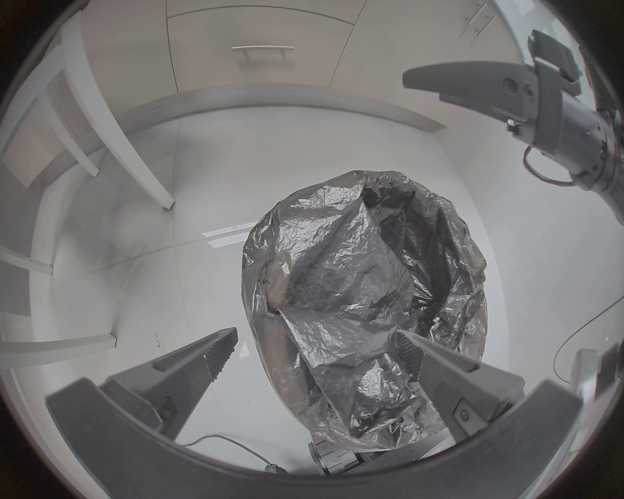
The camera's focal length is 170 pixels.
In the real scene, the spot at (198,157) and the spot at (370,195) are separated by 0.46 m, point to point.
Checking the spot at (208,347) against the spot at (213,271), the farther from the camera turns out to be the spot at (213,271).
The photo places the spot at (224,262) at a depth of 0.31 m.
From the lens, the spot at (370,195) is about 0.12 m away.
